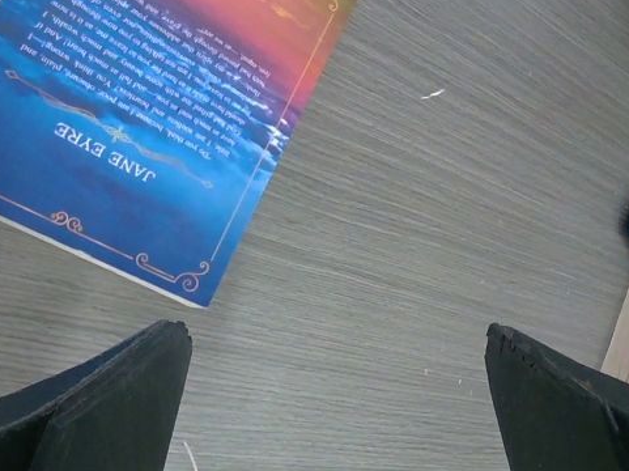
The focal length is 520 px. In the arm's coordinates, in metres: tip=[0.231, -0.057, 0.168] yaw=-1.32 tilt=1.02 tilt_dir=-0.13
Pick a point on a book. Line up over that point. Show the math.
Book: at (126, 96)
Going straight down, the gripper lands at: (209, 311)
Gap right in the image: about -0.041 m
Gap up in the image: about 0.102 m
Image right, in the arm's axes = (cos(yaw), sin(yaw)) = (cos(-1.32), sin(-1.32)) = (0.248, -0.969)
Image up, in the arm's axes = (-sin(yaw), cos(yaw)) = (0.969, 0.248)
Move = gap right * image right + gap up * image up = -0.041 * (0.248, -0.969) + 0.102 * (0.969, 0.248) = (0.089, 0.065) m
Target = tip + move = (0.231, -0.057) + (0.089, 0.065) = (0.320, 0.008) m
Length of the move = sqrt(0.089^2 + 0.065^2) = 0.110 m
Lined up to begin with (within 0.02 m)? 0.110 >= 0.02, so no
